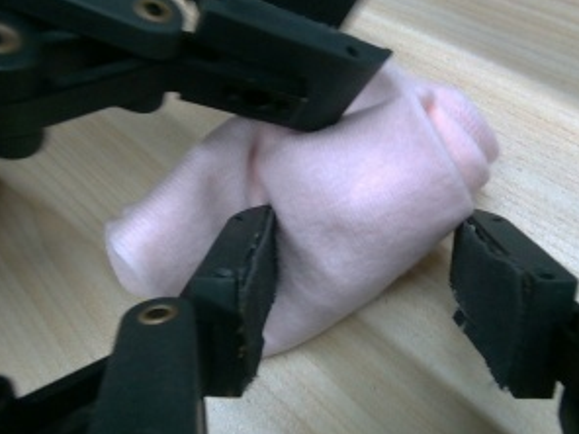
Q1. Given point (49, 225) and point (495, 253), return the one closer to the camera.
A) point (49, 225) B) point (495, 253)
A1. B) point (495, 253)

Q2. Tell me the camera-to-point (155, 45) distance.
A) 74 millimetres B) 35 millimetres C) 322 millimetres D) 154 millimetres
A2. A) 74 millimetres

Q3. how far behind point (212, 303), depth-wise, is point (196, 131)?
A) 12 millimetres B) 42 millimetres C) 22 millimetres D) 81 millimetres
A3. D) 81 millimetres

